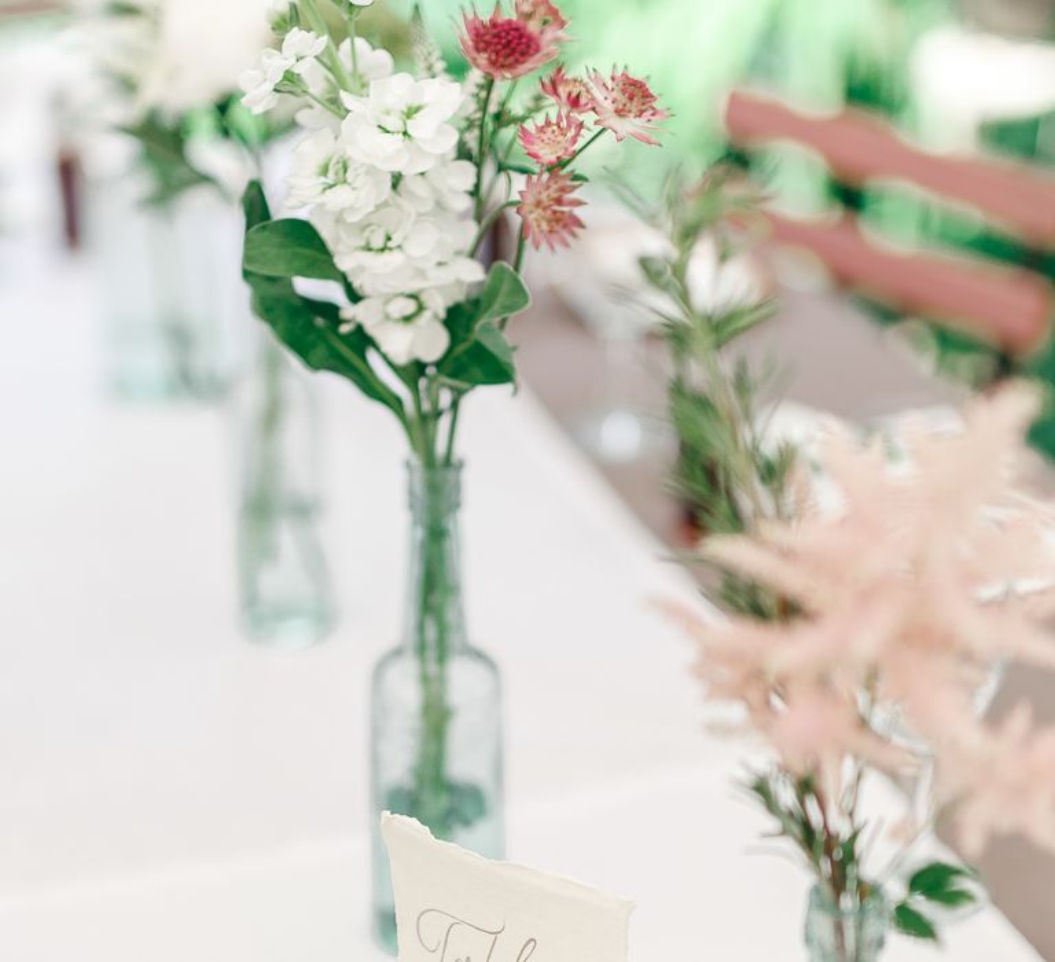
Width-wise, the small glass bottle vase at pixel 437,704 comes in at 3.9 centimeters.
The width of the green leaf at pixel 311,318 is 1.9 centimeters.
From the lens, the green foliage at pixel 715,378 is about 61.8 centimeters away.
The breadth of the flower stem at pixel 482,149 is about 0.2 centimeters.
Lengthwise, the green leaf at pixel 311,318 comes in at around 8.2 centimeters.
